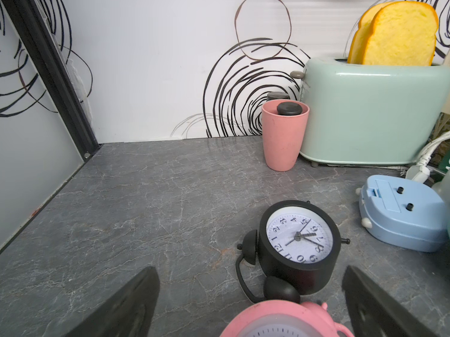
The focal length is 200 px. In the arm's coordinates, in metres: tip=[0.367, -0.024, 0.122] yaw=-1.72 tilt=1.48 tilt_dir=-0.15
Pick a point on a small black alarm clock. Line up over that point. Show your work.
Small black alarm clock: pixel (298, 242)
Spot straight below the gripper: below the picture
Error right in the picture ≈ 0.051 m
Error up in the picture ≈ 0.086 m
Picture right, in the arm's axes = (cos(yaw), sin(yaw)) = (cos(-1.72), sin(-1.72)) = (-0.149, -0.989)
Picture up, in the arm's axes = (-sin(yaw), cos(yaw)) = (0.989, -0.149)
Move = error right × picture right + error up × picture up = 0.051 × (-0.149, -0.989) + 0.086 × (0.989, -0.149) = (0.077, -0.063) m
Goal = tip + move = (0.367, -0.024) + (0.077, -0.063) = (0.444, -0.087) m
Length of the move = √(0.077² + (-0.063)²) = 0.099 m
Lined up before moving (within 0.02 m)? 0.099 ≥ 0.02, so no
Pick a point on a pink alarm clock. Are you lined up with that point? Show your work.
Pink alarm clock: pixel (283, 319)
Spot straight below the gripper: below the picture
Error right in the picture ≈ 0.025 m
Error up in the picture ≈ 0.019 m
Picture right, in the arm's axes = (cos(yaw), sin(yaw)) = (cos(-1.72), sin(-1.72)) = (-0.149, -0.989)
Picture up, in the arm's axes = (-sin(yaw), cos(yaw)) = (0.989, -0.149)
Move = error right × picture right + error up × picture up = 0.025 × (-0.149, -0.989) + 0.019 × (0.989, -0.149) = (0.015, -0.028) m
Goal = tip + move = (0.367, -0.024) + (0.015, -0.028) = (0.382, -0.052) m
Length of the move = √(0.015² + (-0.028)²) = 0.032 m
Lined up (within 0.02 m)? 0.032 ≥ 0.02, so no
